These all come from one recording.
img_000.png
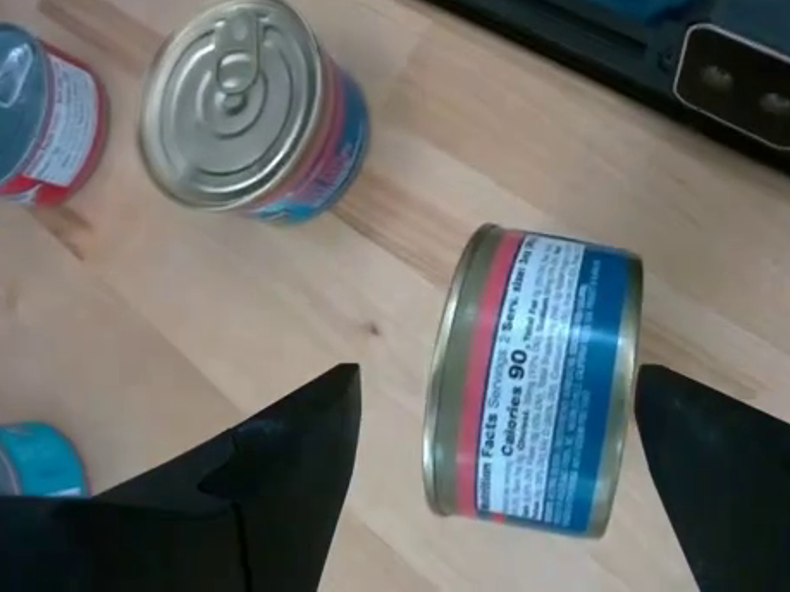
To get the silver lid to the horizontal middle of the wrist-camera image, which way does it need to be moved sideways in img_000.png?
right

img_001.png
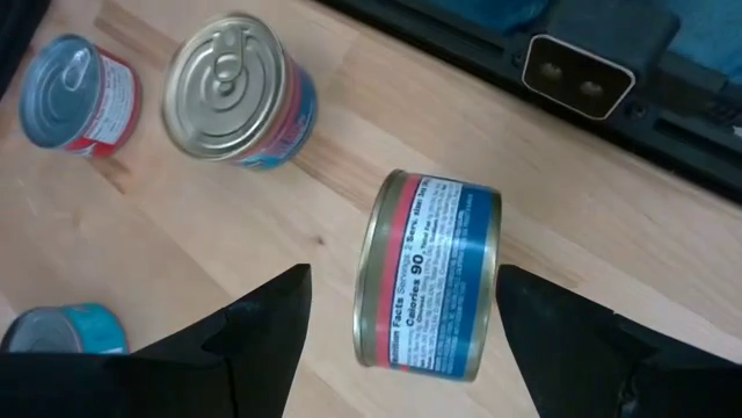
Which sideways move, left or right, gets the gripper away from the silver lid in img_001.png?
right

